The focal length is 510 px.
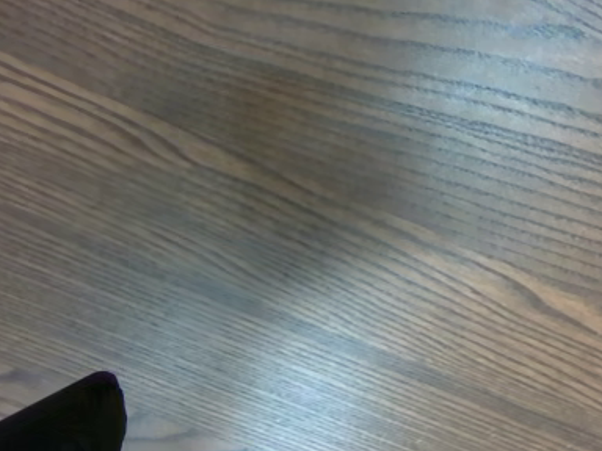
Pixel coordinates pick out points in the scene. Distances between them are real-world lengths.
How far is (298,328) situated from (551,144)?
0.164 meters

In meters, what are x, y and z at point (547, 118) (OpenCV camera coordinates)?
(0.121, -0.053, 0.235)

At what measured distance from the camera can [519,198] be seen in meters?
0.247

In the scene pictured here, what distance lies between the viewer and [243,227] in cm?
26.9

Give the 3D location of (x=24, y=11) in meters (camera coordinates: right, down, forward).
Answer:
(-0.124, -0.098, 0.252)

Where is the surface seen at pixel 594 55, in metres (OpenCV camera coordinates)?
(0.140, -0.082, 0.224)

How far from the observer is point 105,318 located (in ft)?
0.961

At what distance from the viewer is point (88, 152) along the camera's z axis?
0.267 metres

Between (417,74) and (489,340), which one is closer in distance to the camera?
(417,74)

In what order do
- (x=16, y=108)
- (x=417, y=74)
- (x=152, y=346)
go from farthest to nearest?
(x=152, y=346) > (x=16, y=108) > (x=417, y=74)

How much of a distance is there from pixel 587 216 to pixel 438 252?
80 millimetres

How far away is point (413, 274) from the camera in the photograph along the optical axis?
26.6 cm

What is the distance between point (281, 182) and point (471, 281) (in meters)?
0.112

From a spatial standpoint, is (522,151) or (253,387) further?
(253,387)

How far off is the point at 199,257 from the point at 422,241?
11.6 centimetres

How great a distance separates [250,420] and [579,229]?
0.213 m

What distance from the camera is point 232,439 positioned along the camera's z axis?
30.8 centimetres

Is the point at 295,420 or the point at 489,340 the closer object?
the point at 489,340

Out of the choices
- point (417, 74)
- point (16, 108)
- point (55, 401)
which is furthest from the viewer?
point (16, 108)

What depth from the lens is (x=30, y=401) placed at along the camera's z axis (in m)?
0.313

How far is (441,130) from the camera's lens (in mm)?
243

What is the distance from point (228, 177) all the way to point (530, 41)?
161mm

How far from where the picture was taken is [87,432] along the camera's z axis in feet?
0.300
